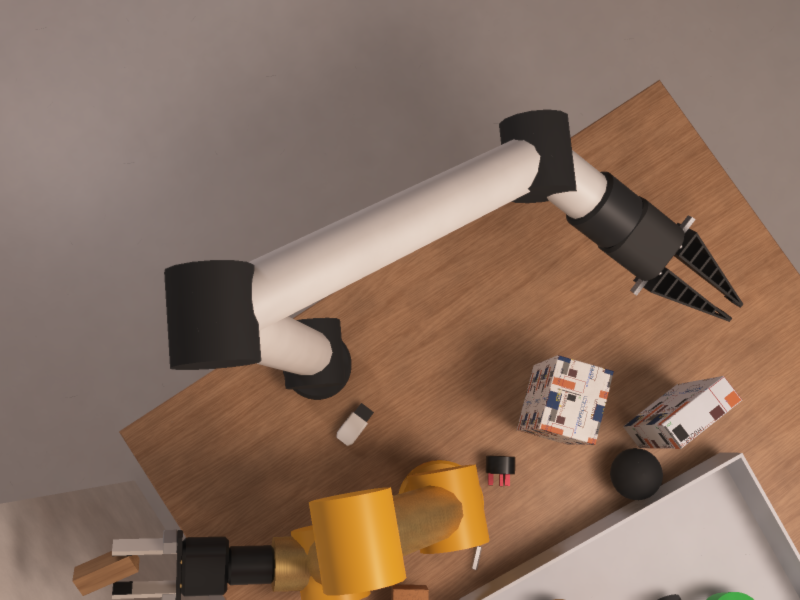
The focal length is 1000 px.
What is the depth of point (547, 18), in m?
2.347
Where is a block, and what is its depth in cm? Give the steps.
Location: (103, 571)
Opposite edges: (74, 583), (137, 555)
Span in pixels = √((137 - 74)² + (583 - 555)²) = 69 px
Physical span ≈ 7.6 cm
Distance = focal length × physical span / span in pixels = 1000 × 7.6 / 69 = 110.1 cm
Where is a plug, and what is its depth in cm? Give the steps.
Location: (354, 425)
Opposite edges: (342, 441), (367, 407)
Span in pixels = √((367 - 342)² + (441 - 407)²) = 42 px
Physical span ≈ 5.6 cm
Distance = focal length × physical span / span in pixels = 1000 × 5.6 / 42 = 133.3 cm
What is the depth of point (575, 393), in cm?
118.3
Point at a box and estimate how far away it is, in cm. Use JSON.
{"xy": [682, 413], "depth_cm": 117.6}
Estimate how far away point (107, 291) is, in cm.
220.4
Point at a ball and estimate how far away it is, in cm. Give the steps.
Location: (636, 474)
Opposite edges: (610, 474), (662, 474)
Span in pixels = 662 - 610 = 52 px
Physical span ≈ 6.5 cm
Distance = focal length × physical span / span in pixels = 1000 × 6.5 / 52 = 125.0 cm
